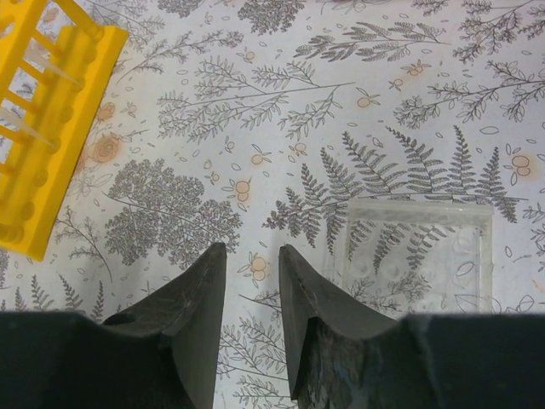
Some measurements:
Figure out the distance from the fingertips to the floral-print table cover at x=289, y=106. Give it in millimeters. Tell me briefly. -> Straight-line range from the fingertips to the floral-print table cover at x=289, y=106: 170 millimetres.
